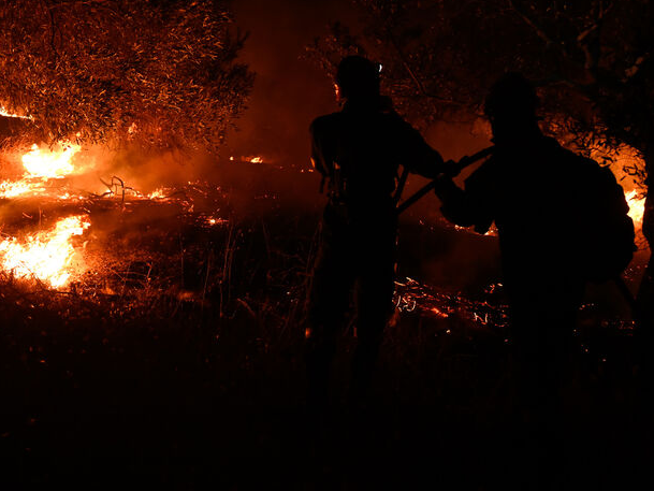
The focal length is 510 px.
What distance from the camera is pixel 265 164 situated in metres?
23.3

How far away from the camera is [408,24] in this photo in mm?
9950

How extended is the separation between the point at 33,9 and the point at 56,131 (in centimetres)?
200

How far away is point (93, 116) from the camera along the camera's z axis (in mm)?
9166

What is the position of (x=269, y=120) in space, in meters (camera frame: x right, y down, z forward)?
(-3.25, -7.02, 29.06)

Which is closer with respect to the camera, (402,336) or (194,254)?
(402,336)

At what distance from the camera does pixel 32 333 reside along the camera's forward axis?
501 centimetres

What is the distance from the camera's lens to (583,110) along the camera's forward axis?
10.0 m

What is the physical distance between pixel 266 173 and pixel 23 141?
9332 mm

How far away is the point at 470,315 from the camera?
11.0 m

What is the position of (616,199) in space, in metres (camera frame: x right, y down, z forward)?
(1.65, -0.26, 2.87)

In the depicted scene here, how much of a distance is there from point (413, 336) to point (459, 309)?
558cm

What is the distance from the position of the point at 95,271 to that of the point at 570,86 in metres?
8.42

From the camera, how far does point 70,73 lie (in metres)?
8.73

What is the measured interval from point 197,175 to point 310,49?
1073cm

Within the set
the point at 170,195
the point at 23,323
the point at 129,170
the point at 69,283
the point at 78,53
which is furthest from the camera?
the point at 129,170

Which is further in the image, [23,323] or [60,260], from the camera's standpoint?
[60,260]

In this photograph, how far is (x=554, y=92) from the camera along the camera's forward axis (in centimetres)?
997

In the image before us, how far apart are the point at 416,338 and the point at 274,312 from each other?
1.72 meters

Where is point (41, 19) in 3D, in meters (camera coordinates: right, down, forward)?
(-4.58, -3.62, 8.41)

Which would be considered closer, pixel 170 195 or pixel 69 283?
pixel 69 283

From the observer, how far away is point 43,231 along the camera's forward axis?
35.9 ft

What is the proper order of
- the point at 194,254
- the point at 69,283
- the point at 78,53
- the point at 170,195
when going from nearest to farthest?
the point at 69,283
the point at 78,53
the point at 194,254
the point at 170,195
